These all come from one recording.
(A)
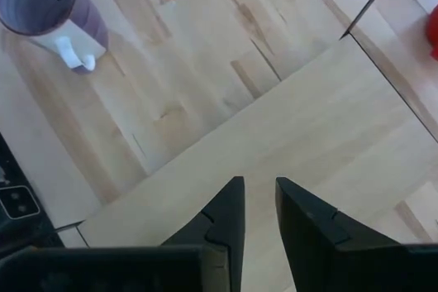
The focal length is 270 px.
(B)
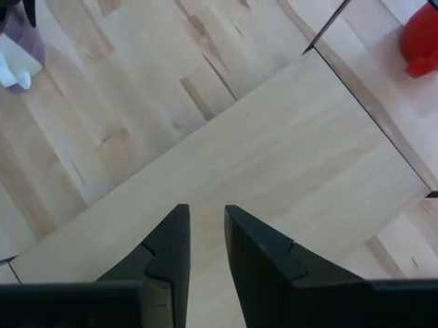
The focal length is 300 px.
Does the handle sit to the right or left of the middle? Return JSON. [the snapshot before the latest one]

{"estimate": "left"}

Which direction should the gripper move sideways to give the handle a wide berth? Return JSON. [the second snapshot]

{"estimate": "left"}

